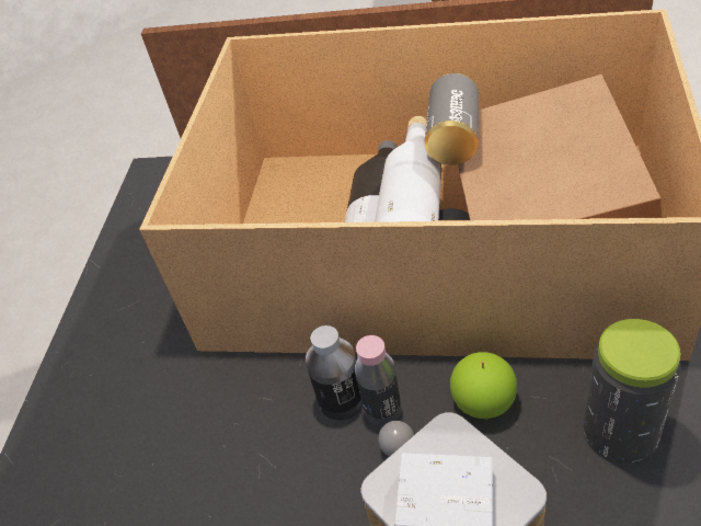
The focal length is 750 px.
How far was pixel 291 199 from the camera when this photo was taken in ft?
3.766

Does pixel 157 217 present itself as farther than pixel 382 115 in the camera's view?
No

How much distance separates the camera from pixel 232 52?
108.5 cm

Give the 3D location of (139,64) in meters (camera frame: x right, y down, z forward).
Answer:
(-0.782, -0.738, 2.765)

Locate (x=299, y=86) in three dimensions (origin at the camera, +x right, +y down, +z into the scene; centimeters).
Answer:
(-7.7, -26.6, 112.0)

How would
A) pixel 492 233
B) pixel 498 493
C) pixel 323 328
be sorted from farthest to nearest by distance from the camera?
pixel 323 328 > pixel 492 233 > pixel 498 493

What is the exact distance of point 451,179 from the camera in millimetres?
1128

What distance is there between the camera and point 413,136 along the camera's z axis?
3.363 ft

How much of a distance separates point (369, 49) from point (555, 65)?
0.858ft

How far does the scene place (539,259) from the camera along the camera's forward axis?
76.8cm

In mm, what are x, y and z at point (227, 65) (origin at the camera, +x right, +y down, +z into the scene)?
(-176, -282, 1062)

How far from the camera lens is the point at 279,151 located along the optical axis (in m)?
1.218

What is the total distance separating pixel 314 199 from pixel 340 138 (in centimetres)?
11.6

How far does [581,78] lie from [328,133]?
0.386 metres

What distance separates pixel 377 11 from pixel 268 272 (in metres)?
0.653

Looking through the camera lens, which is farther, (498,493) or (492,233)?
(492,233)

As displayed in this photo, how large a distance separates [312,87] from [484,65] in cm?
25.5

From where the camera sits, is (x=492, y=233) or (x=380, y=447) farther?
(x=380, y=447)

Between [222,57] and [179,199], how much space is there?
10.21 inches

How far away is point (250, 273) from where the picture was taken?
0.843m

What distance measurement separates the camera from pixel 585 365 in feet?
2.860

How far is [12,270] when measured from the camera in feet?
6.790

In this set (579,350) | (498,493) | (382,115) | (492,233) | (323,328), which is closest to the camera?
(498,493)
